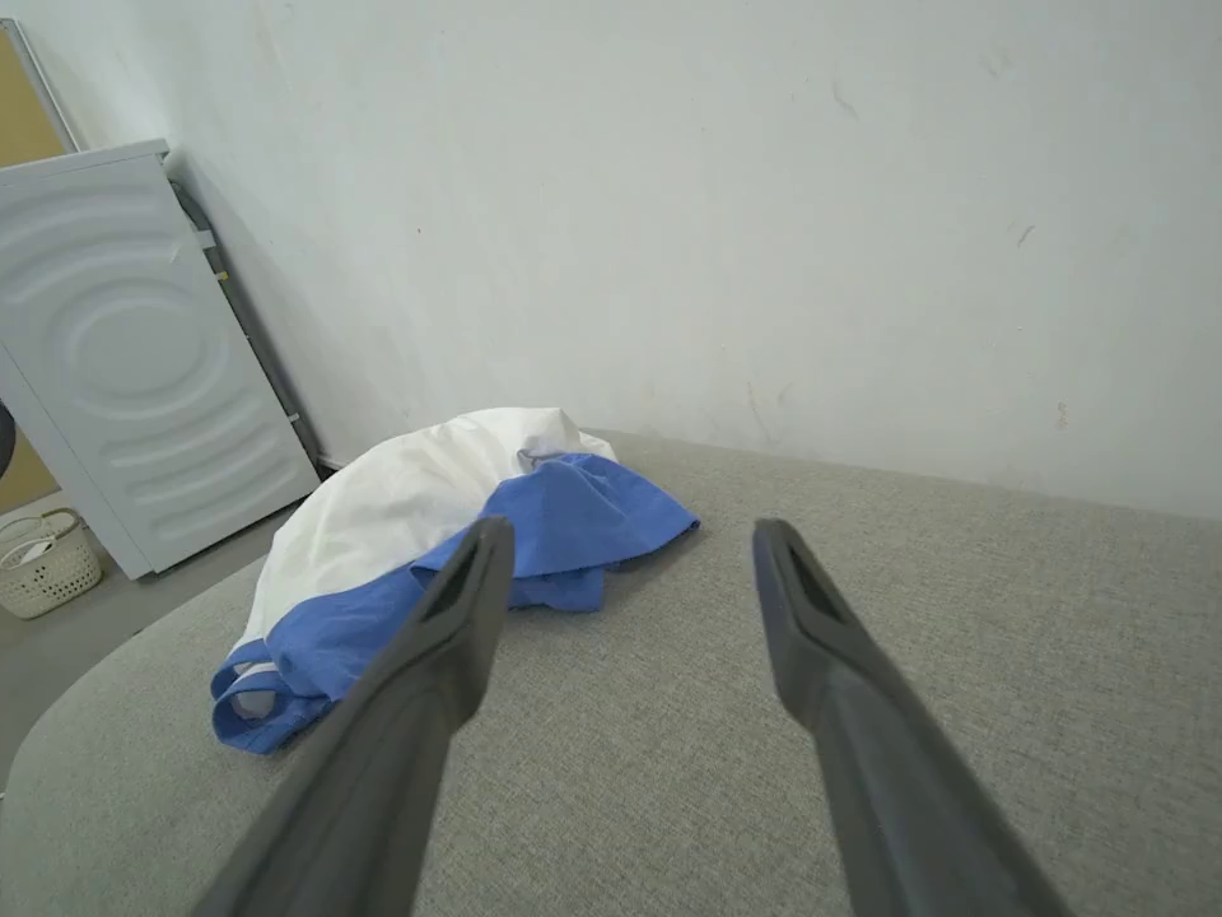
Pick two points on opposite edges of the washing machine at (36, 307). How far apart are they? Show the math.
Actual size ≈ 66.1 cm
Edge pixels: (7, 166), (80, 513)
Size in the image = √((80 - 7)² + (513 - 166)²) = 355 px
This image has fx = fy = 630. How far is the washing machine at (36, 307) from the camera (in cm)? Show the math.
Distance from the camera = focal length × actual size / size in the image = 630 × 66.1 / 355 = 117.3 cm
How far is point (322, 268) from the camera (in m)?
1.19
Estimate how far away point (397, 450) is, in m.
0.40
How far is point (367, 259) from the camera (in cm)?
104.5
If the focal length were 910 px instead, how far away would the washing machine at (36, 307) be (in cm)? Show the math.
Distance from the camera = focal length × actual size / size in the image = 910 × 66.1 / 355 = 169.4 cm
